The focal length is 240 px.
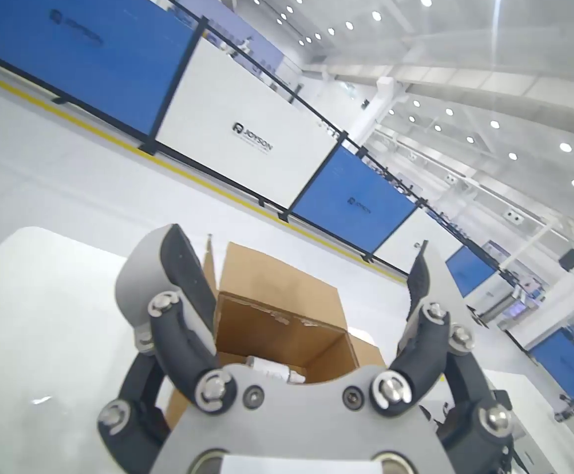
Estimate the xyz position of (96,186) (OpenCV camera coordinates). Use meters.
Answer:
(-1.230, -0.322, 1.543)

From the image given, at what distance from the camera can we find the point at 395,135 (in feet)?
19.38

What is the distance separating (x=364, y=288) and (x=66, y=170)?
2.88 metres

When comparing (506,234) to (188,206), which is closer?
(188,206)

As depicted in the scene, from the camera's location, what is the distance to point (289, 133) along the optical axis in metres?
2.36

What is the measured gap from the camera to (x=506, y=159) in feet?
15.35

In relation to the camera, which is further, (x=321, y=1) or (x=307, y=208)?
(x=321, y=1)

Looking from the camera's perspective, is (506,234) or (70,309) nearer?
(70,309)

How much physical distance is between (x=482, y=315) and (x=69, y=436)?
6252 millimetres

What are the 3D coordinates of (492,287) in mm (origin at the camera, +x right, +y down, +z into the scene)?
(3996, 999, 4251)

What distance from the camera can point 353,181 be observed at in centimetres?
282.1

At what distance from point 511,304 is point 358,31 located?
21.536 feet

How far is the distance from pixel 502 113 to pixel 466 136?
1.34 metres

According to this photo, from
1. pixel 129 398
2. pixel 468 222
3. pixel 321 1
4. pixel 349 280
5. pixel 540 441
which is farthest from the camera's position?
pixel 468 222

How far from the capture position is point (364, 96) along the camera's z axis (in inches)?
211.89

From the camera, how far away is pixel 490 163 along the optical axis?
5005mm

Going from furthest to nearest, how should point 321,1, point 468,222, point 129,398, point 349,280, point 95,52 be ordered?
point 468,222
point 321,1
point 349,280
point 95,52
point 129,398

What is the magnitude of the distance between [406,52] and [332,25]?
71.62 inches

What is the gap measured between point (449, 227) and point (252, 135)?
125.41 inches

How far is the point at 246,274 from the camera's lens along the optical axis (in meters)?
0.46

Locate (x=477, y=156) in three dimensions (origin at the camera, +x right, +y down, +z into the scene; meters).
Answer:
(4.522, -1.906, 5.145)

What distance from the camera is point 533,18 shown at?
2.40 m

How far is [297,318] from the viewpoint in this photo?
470 mm
